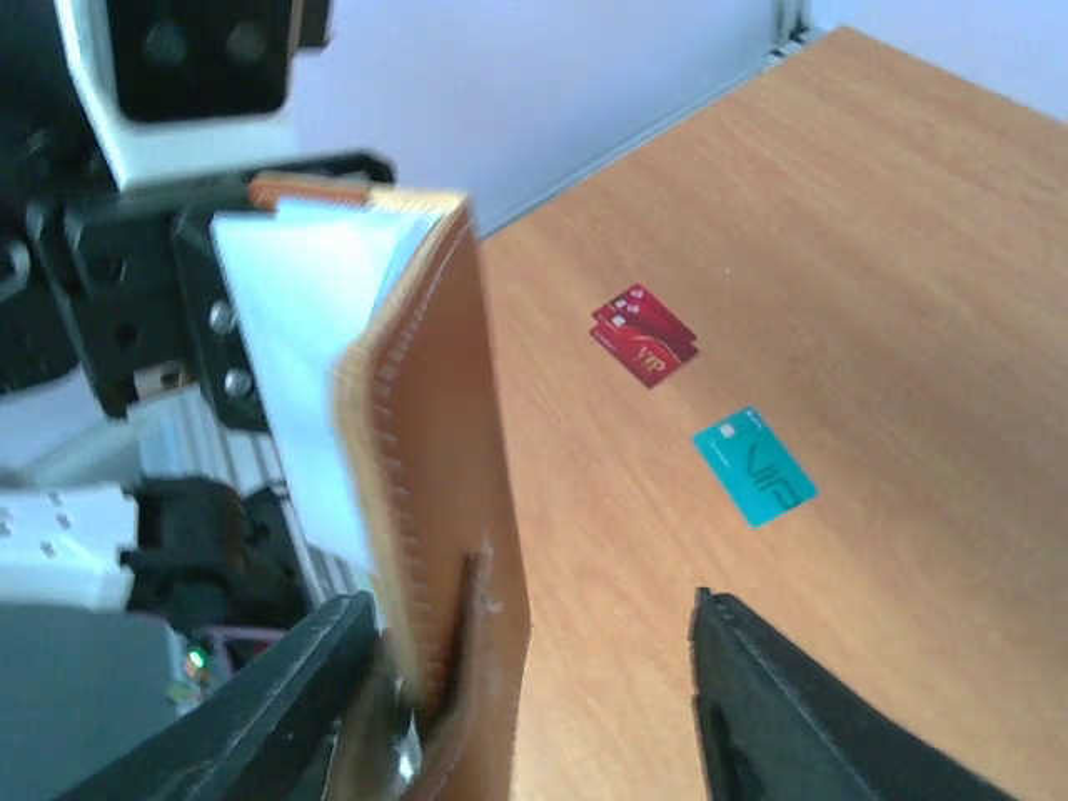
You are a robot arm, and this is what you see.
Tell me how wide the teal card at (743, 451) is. ~0.053 m
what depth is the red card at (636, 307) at ~0.581 m
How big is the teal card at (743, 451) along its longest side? ~0.081 m
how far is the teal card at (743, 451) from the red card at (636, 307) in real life ~0.167 m
